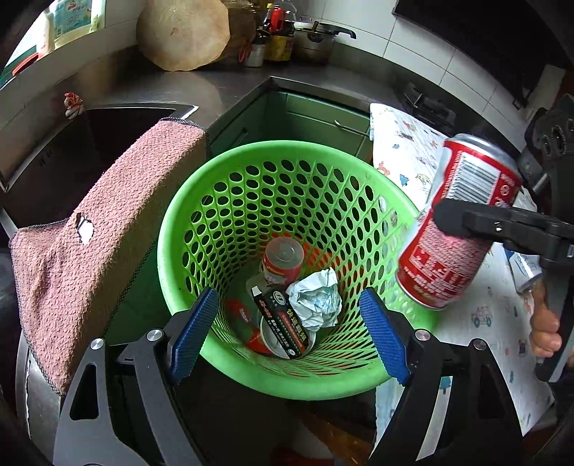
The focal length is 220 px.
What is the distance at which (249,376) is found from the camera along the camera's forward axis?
0.11 m

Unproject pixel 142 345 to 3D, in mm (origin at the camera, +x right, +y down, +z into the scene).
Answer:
(-55, 43, 61)

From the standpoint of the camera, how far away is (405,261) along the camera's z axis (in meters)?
0.13

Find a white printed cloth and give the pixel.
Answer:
[477, 315]

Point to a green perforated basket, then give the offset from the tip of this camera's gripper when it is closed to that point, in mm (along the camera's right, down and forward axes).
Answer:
[179, 229], offset (-92, -36, 40)

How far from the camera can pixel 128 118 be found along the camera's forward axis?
1.105ft

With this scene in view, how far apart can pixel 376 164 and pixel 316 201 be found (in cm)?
18.4

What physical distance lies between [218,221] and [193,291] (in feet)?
0.35

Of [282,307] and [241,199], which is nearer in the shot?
[241,199]

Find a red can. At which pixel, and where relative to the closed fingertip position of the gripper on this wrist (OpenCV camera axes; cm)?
[282, 260], offset (-1.0, 0.5, 17.7)

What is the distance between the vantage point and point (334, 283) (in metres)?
0.30

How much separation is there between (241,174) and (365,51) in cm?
100.9

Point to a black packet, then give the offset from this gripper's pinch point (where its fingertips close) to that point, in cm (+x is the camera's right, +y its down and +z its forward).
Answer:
(283, 328), offset (-0.7, 10.6, 17.0)

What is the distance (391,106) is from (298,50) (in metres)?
0.43

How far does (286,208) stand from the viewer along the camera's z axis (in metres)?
0.33

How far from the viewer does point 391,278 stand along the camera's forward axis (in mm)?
252

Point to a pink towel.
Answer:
(97,244)

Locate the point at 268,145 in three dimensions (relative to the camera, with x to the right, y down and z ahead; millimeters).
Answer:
(-24, -100, 244)

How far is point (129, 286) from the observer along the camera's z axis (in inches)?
7.60

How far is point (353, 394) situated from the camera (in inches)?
4.54

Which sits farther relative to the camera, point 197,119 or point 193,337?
point 197,119

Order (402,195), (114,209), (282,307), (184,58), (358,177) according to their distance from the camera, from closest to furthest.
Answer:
(114,209), (402,195), (358,177), (282,307), (184,58)
